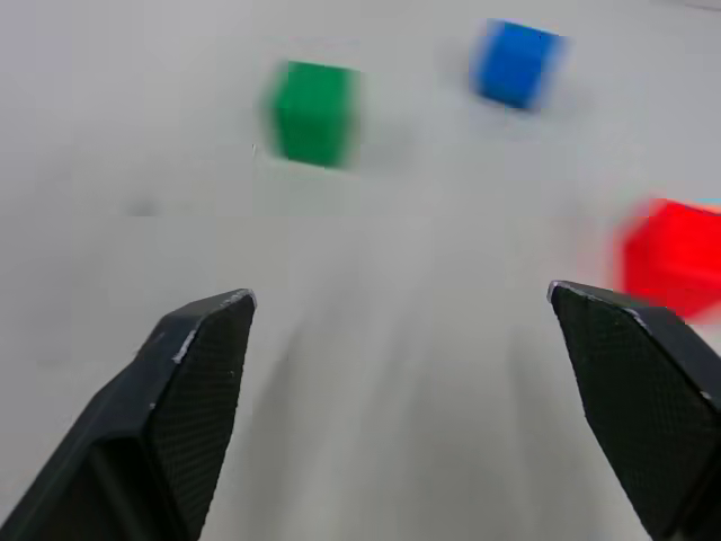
What distance is there between pixel (703, 287) and pixel (700, 311)?
[a] 2.5 centimetres
[b] 1.3 centimetres
[b] 1.3 centimetres
I need to know which of pixel (703, 287) and pixel (532, 113) is farther from the camera.
[a] pixel (703, 287)
[b] pixel (532, 113)
[b] pixel (532, 113)
is pixel (312, 89) further away than 30 centimetres from cam
[a] Yes
[b] No
[b] No
I'd like to know which is nearer the camera: pixel (710, 307) or pixel (508, 33).
[a] pixel (508, 33)
[b] pixel (710, 307)
[b] pixel (710, 307)
Find the depth of pixel (700, 311).
[a] 38.7 centimetres
[b] 14.5 centimetres
[c] 23.7 centimetres
[d] 63.4 centimetres
[b] 14.5 centimetres
